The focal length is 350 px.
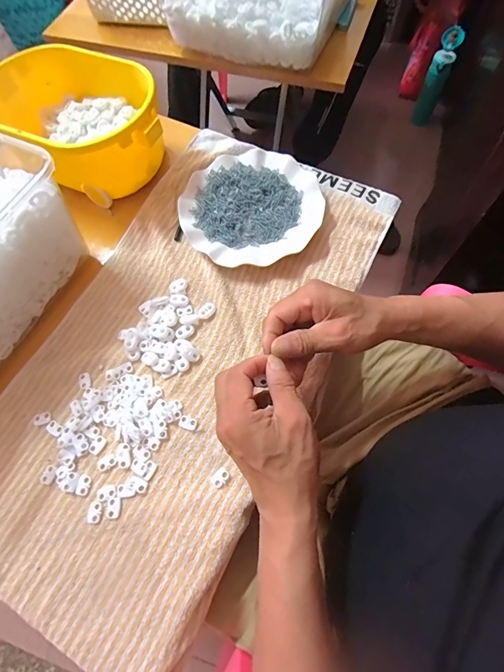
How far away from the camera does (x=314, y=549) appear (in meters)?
0.26

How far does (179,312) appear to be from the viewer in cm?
41.7

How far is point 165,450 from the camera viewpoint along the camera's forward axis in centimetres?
36.0

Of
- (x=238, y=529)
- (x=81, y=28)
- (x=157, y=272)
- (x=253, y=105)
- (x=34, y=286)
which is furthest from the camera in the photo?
(x=253, y=105)

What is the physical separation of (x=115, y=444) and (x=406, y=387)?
13.25 inches

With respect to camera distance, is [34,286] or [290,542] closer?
[290,542]

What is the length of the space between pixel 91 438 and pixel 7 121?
0.47 meters

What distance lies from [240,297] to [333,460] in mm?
220

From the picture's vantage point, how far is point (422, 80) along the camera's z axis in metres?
1.18

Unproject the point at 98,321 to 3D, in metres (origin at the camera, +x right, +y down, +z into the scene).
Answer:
(-0.187, -0.018, 0.426)

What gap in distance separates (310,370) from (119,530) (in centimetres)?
24.6

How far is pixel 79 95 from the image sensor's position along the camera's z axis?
1.690 ft

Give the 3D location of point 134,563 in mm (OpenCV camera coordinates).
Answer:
(-108, 209, 321)

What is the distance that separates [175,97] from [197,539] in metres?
1.19

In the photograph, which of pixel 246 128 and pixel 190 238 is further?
pixel 246 128

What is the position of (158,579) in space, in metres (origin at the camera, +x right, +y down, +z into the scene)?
(-0.085, 0.221, 0.317)

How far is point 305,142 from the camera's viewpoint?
1.11 m

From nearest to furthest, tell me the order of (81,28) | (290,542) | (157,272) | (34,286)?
1. (290,542)
2. (34,286)
3. (157,272)
4. (81,28)

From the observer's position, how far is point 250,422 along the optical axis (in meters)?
0.27

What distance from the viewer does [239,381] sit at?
0.29m

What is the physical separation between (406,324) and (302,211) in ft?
0.73

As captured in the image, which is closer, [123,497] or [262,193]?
[123,497]

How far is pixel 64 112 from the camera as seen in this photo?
1.667 ft
